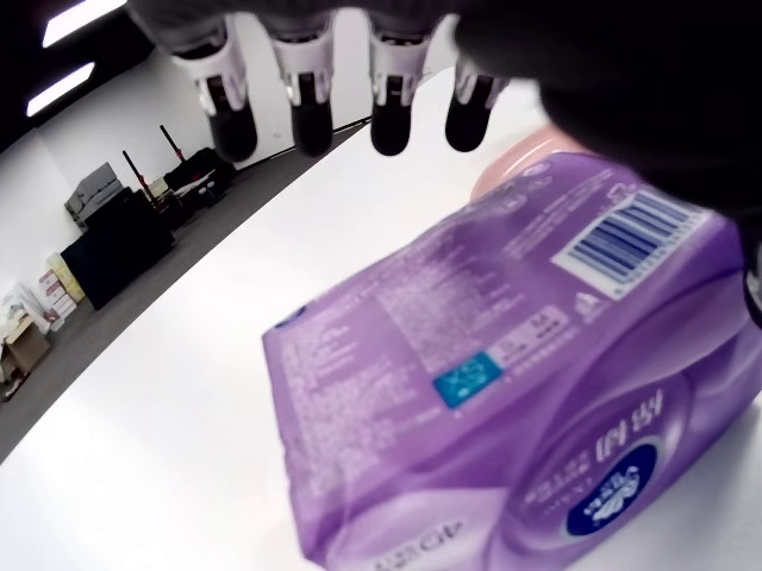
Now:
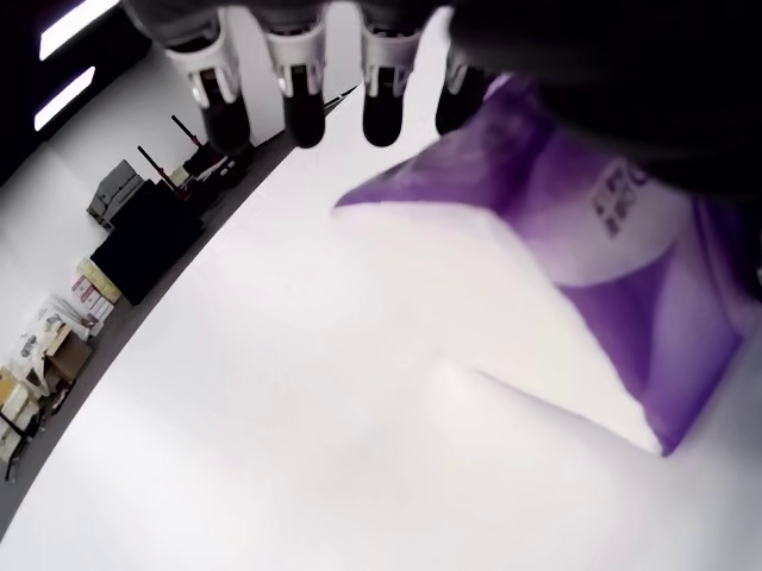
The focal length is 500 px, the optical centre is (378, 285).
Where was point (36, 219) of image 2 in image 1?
[15, 205]
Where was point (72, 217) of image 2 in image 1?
[49, 209]
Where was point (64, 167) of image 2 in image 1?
[50, 158]
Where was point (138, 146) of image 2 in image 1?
[123, 151]
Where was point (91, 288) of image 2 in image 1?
[57, 283]
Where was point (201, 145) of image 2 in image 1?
[185, 160]
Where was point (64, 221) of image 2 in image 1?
[41, 213]
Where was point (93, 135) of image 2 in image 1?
[82, 131]
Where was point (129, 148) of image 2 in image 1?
[114, 151]
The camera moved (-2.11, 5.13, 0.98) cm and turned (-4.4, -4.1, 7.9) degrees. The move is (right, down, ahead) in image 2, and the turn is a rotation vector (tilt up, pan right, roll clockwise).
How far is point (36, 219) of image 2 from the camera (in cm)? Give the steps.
Match in image 1: (15, 205)
Lens distortion: too large to triangulate
Depth by eye: about 386.2 cm
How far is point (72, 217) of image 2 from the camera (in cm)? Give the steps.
Match in image 1: (49, 209)
Lens distortion: too large to triangulate
Depth by eye: about 412.2 cm
